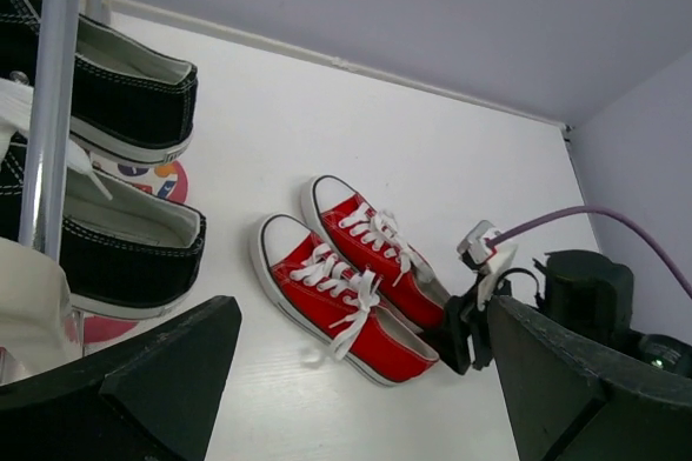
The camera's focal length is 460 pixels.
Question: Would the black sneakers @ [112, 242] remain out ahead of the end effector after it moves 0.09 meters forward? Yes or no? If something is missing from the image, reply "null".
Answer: no

